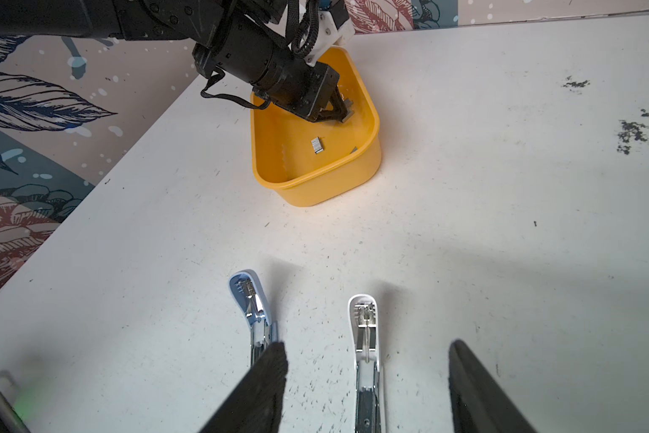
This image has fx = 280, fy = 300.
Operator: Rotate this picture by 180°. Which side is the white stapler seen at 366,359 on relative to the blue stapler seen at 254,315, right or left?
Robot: Left.
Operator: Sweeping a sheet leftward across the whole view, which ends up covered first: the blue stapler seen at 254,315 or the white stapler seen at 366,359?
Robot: The white stapler.
